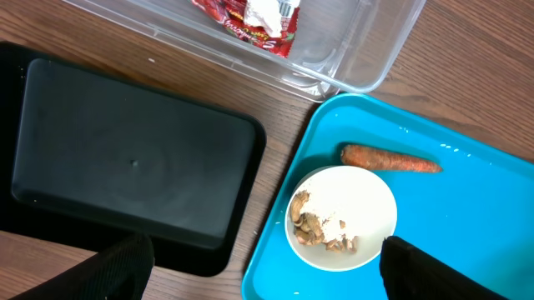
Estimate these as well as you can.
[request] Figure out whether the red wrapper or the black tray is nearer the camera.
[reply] Going with the red wrapper.
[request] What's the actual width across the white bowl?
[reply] 119 millimetres, roughly.
